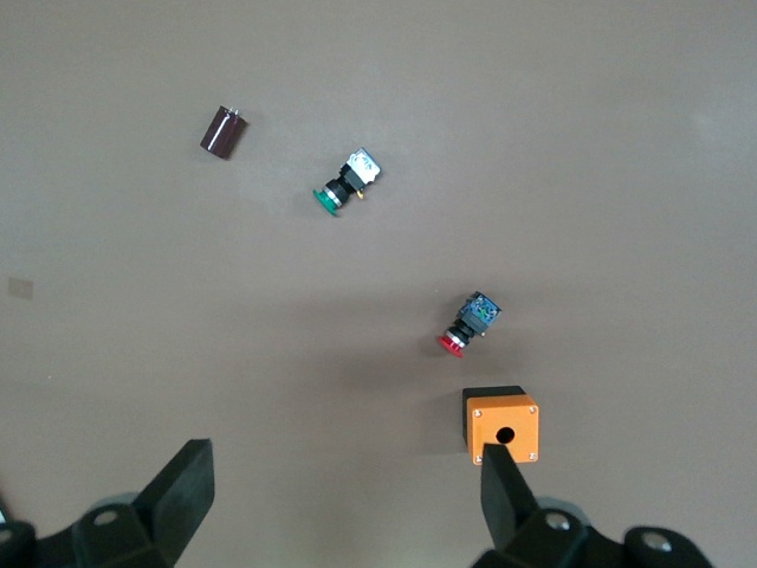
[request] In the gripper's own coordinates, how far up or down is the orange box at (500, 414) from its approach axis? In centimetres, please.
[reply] Down 13 centimetres.
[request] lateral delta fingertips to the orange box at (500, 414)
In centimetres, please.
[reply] Right 15 centimetres.
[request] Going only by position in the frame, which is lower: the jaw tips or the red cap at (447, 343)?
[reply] The jaw tips.
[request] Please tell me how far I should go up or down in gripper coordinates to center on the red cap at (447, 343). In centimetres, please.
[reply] Down 6 centimetres.
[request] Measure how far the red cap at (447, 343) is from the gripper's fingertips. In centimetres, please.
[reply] Roughly 40 centimetres.
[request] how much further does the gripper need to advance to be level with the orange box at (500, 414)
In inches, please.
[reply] Roughly 14 inches.
